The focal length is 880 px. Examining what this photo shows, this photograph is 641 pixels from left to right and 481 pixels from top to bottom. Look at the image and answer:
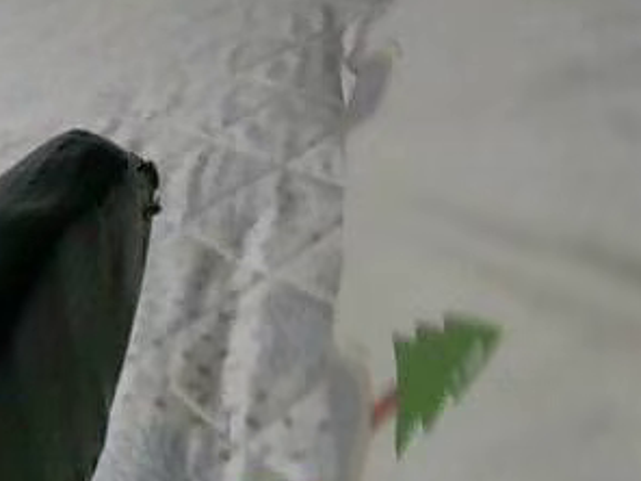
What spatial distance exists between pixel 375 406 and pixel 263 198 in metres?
0.358

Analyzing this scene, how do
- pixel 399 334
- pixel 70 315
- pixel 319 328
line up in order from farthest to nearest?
pixel 319 328 → pixel 399 334 → pixel 70 315

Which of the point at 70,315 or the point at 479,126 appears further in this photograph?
the point at 479,126

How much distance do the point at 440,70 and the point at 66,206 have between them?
1.018ft

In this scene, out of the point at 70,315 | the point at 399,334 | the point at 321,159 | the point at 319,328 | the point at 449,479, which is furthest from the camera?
the point at 321,159

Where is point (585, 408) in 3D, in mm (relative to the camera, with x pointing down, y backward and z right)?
(40, -213, 64)

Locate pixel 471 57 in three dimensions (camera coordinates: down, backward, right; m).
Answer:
(-0.077, -0.361, 0.063)

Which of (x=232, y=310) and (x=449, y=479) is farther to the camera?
(x=232, y=310)

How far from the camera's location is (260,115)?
0.742 m

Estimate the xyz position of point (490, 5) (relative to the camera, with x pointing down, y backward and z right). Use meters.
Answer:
(-0.106, -0.386, 0.077)

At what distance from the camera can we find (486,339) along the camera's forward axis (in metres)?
0.251

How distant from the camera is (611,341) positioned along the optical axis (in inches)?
8.56

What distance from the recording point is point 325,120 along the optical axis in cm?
70.4

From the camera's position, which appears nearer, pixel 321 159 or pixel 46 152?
pixel 46 152

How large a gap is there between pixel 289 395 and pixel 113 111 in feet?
1.493

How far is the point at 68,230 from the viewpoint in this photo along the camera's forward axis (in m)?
0.080

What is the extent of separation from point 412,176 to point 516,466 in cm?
13.8

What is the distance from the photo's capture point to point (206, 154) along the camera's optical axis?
703mm

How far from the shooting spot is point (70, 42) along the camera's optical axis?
1049 mm

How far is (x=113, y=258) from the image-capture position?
9.2cm

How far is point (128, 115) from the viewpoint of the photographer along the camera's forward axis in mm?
813

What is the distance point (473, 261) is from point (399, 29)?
8.70 inches

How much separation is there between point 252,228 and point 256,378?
5.74 inches
